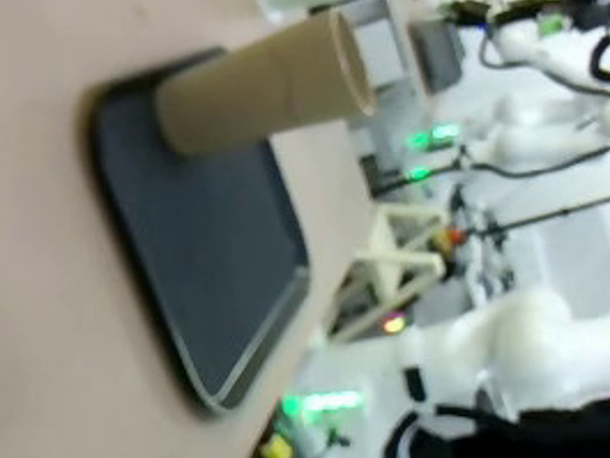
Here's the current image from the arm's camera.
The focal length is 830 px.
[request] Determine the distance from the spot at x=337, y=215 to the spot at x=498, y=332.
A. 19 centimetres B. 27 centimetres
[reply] B
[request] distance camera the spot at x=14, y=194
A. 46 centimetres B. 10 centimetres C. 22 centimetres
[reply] A
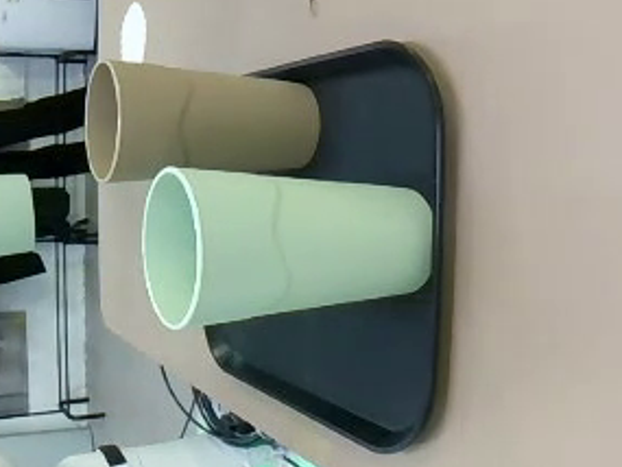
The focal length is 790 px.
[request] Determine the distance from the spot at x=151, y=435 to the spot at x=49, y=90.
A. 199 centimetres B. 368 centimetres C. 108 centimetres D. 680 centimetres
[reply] A
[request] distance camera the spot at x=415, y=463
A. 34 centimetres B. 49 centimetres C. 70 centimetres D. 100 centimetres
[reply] B
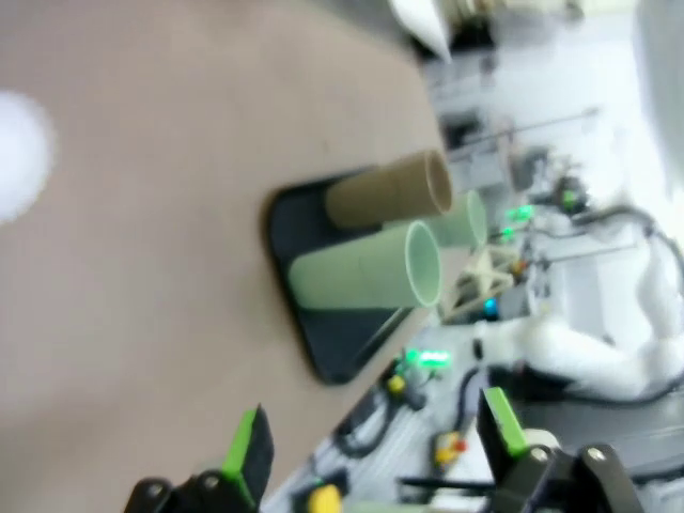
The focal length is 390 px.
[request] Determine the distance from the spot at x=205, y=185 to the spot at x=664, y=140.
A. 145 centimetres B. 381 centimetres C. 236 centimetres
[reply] B
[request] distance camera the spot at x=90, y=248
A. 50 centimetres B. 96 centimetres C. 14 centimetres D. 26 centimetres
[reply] D
